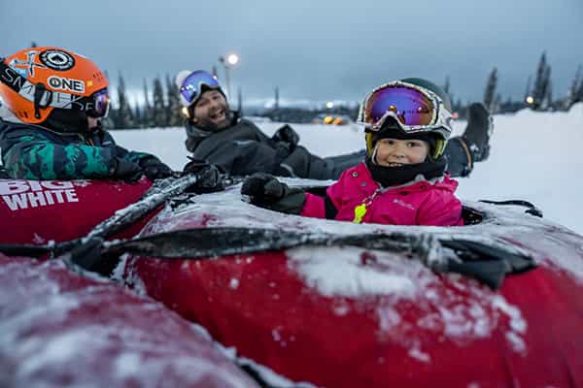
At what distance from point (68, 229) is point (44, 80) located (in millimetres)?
1208

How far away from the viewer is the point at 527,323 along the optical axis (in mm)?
902

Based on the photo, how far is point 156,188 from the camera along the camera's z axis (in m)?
2.14

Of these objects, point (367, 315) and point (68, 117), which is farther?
point (68, 117)

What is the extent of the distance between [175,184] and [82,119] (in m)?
1.15

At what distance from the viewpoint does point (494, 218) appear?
5.71 ft

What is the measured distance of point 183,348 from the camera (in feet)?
2.40

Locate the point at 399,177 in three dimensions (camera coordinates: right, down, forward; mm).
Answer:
(670, -105, 2135)

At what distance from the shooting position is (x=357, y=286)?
96cm

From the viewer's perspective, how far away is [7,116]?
2.43 meters

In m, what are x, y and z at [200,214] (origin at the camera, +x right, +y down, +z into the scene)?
(-0.37, 0.09, 1.42)

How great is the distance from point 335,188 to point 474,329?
1.90m

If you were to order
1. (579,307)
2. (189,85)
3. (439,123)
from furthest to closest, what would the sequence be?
(189,85), (439,123), (579,307)

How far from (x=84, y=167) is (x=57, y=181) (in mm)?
205

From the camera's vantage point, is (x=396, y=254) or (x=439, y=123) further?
(x=439, y=123)

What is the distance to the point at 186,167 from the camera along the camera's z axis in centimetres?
247

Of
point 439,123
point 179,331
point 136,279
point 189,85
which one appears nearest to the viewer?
point 179,331

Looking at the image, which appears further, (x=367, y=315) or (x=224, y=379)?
(x=367, y=315)

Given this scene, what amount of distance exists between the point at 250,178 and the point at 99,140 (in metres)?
1.55

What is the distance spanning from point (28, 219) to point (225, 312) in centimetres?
140

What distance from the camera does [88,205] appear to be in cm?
200

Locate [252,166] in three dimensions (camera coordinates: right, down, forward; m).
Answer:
(-0.51, -0.36, 4.51)

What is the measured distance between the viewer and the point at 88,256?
3.52 ft
